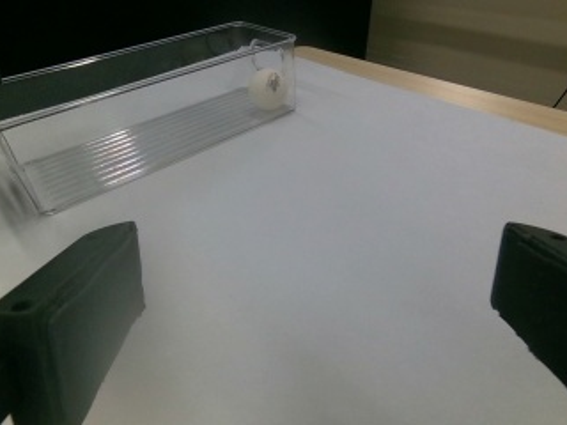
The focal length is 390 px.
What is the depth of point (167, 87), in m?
0.293
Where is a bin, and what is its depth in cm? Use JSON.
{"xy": [128, 107], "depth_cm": 28.1}
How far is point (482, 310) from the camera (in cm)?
19.5
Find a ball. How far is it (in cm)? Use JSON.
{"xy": [266, 87], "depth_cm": 35.8}
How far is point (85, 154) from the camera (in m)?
0.281
